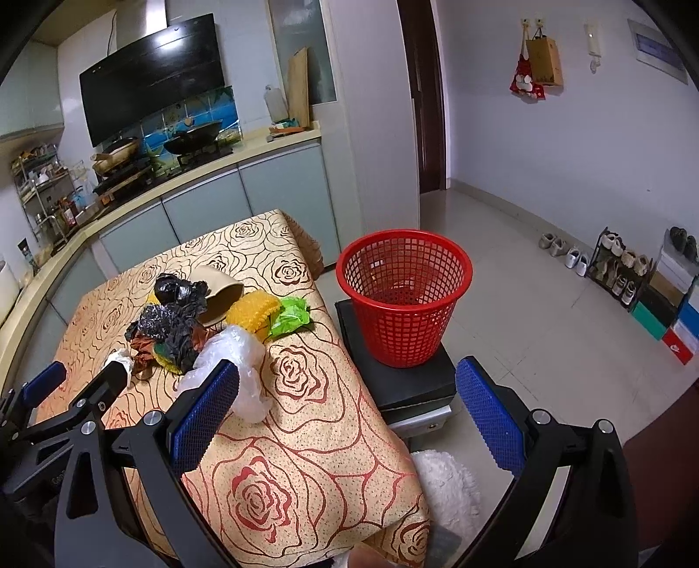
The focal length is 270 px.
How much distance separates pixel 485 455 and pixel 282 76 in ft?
6.711

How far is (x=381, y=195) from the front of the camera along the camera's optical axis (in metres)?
1.060

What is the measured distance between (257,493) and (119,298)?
535 mm

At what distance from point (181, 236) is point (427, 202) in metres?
1.828

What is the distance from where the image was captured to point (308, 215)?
1.256 m

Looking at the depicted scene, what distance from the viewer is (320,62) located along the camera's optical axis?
77.1 centimetres

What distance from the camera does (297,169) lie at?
43.46 inches

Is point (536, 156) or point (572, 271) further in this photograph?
point (536, 156)

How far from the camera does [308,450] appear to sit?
7.98 inches

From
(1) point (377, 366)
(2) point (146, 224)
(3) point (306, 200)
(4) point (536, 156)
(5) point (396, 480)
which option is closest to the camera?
(5) point (396, 480)

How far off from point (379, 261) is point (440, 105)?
209.2cm

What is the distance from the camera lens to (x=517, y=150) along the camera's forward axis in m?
1.477

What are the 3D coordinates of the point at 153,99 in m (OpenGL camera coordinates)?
(-1.039, 1.008, -0.883)

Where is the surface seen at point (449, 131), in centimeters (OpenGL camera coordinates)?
(90.0, 137.2, -196.6)

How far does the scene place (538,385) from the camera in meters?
0.801

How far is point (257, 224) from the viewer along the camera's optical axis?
0.569m

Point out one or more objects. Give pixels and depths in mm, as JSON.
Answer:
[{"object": "dark stool", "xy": [411, 380], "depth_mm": 440}, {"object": "red basket", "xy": [404, 297], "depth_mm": 543}]

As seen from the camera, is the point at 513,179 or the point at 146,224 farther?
the point at 513,179
